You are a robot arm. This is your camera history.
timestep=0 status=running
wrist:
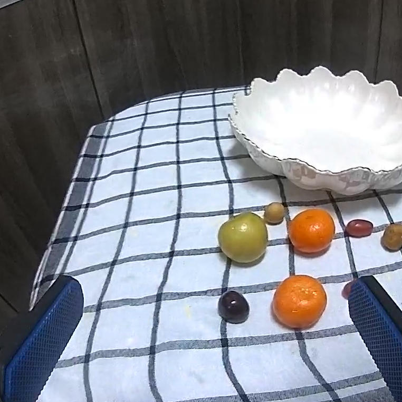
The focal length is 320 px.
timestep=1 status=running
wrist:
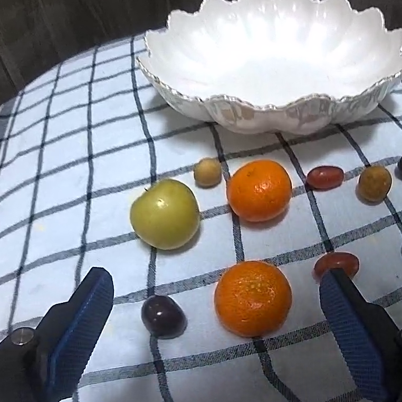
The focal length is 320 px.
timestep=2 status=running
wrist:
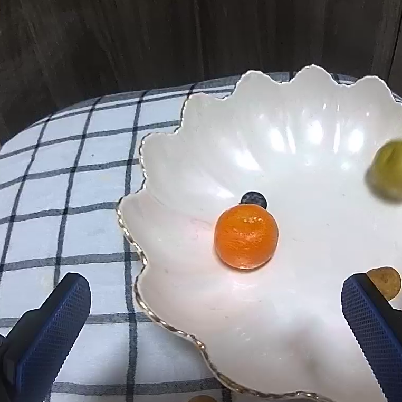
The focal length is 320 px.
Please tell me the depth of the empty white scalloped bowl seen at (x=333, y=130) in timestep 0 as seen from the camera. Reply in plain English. Roughly 47.1 cm from the viewpoint.
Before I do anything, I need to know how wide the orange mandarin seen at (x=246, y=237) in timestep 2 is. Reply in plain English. 4.6 cm, roughly.
